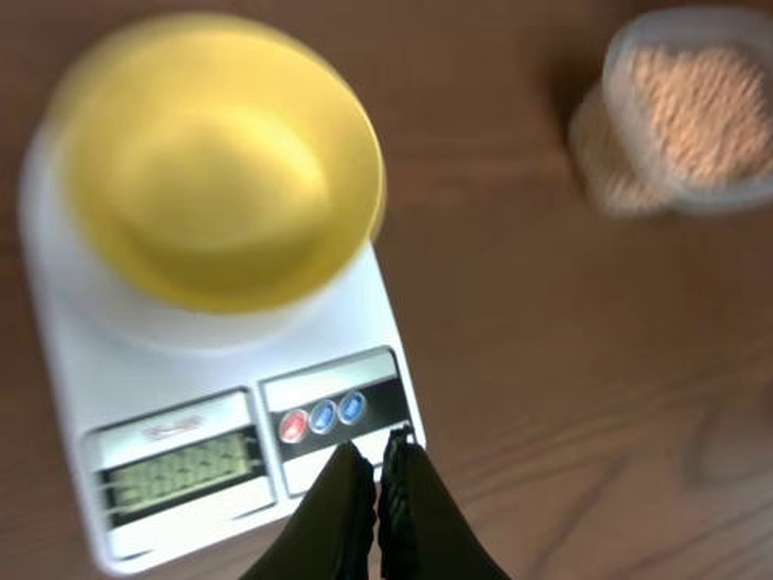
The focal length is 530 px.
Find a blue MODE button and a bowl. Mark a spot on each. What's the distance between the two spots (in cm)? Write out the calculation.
Blue MODE button: at (353, 403), depth ~ 25.3 cm
Bowl: at (210, 123), depth ~ 23.1 cm
Difference in the image plane ~ 14.3 cm
Depth difference = 25.3 - 23.1 = 2.2 cm
Total distance = sqrt(difference in the image plane**2 + depth difference**2) = sqrt(14.3**2 + 2.2**2) = 14.5 cm
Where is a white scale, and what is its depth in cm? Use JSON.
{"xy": [210, 403], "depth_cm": 23.0}
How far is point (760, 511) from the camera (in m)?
0.34
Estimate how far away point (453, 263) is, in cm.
31.1
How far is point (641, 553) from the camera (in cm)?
30.6
